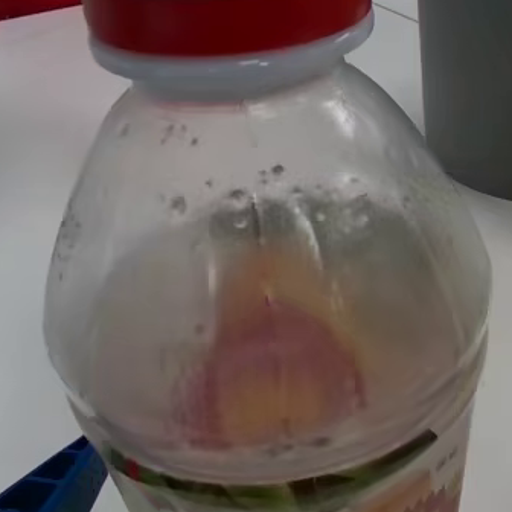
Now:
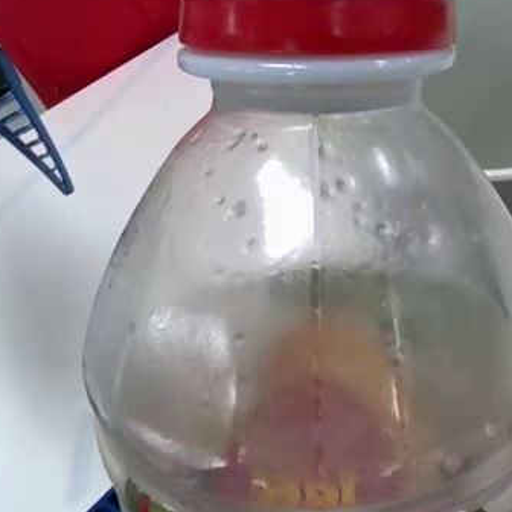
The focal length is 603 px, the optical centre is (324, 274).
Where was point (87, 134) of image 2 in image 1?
[39, 39]
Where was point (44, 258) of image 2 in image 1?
out of view
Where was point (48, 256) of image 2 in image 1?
out of view
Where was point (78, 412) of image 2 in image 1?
out of view
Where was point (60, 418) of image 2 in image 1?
out of view
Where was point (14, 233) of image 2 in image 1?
out of view
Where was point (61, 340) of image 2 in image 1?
out of view
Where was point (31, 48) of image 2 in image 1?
out of view
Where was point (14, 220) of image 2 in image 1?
out of view
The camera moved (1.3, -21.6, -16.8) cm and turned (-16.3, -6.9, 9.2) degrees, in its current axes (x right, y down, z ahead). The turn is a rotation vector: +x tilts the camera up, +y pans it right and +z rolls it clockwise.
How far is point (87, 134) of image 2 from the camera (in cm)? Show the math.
In image 1: (39, 39)
Lens distortion: small
Without the rotation = (39, 39) rotated by (16.3, 6.9, -9.2) degrees = (37, -116)
Parallax in y = -116 − 134 = -250 px
Pixels from centre = -116 − 274 = -390 px
Depth = (focal length × move down − pixels from centre × move ahead) ÷ parallax = (603 × (-21.6) − (-390) × (-16.8)) ÷ (-250) = (-13024.8 − 6552) ÷ (-250) = -19576.8 ÷ (-250) = 78.3 cm
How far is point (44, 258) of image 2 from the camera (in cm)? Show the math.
In image 1: out of view, so can't triangulate
Estimated depth ≈ 67.1 cm
